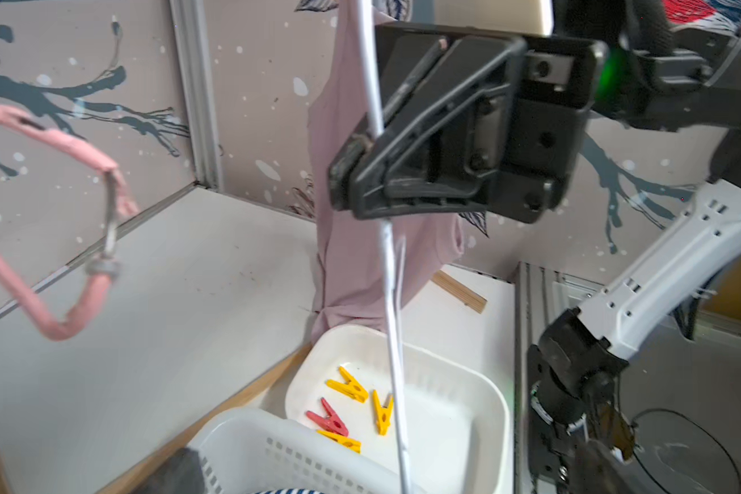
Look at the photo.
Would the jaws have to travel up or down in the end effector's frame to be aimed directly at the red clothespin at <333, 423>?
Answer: You'd move down.
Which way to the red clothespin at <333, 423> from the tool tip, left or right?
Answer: Looks like left.
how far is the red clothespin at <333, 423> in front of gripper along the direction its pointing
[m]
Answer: 0.26 meters along the approach axis.
